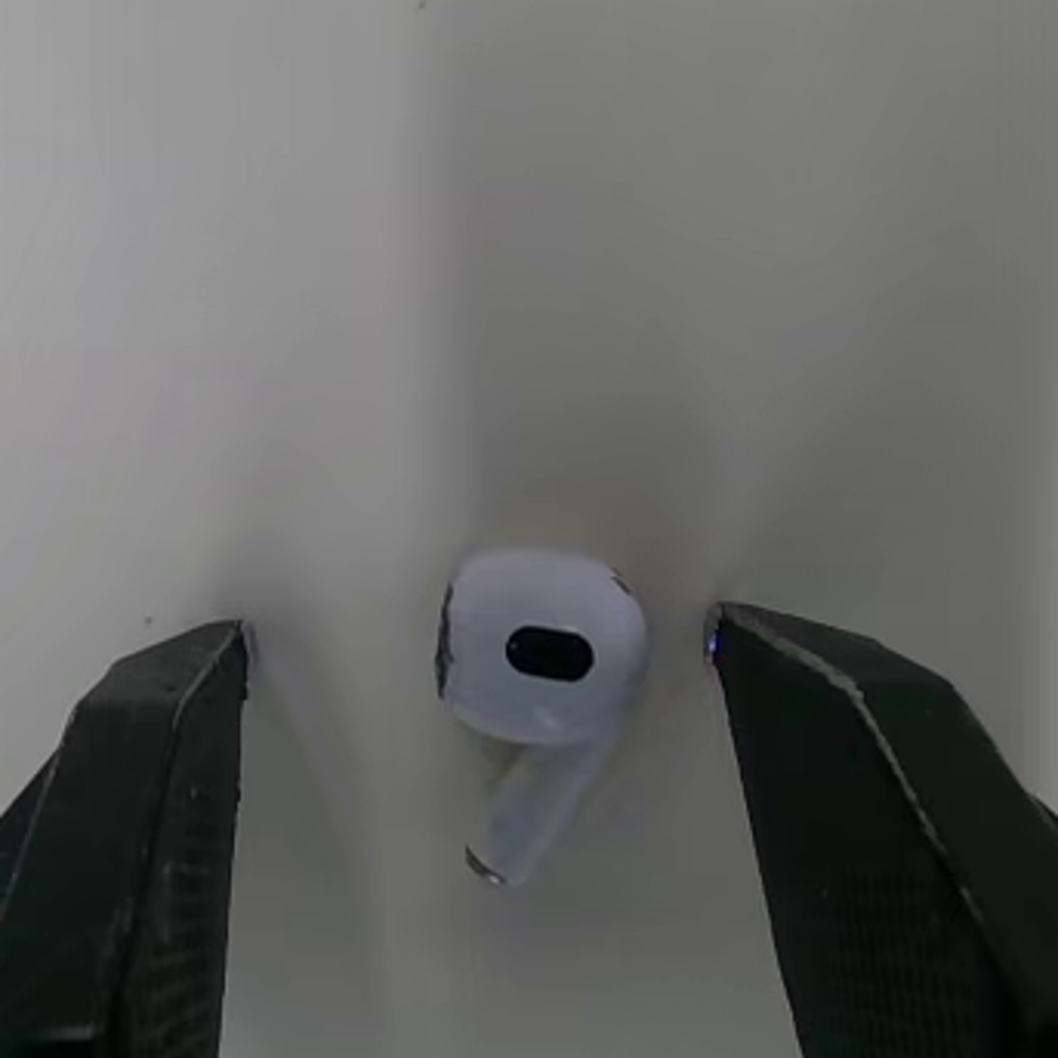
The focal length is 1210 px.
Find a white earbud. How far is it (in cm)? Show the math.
Position in the image: (544, 636)
Edge pixels: (458, 717), (624, 717)
Span in pixels = 624 - 458 = 166 px
True span ~ 1.4 cm
Depth = focal length * true span / span in pixels = 1210 * 1.4 / 166 = 10.2 cm
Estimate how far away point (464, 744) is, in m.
0.104
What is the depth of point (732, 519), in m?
0.097
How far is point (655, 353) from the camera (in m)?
0.094
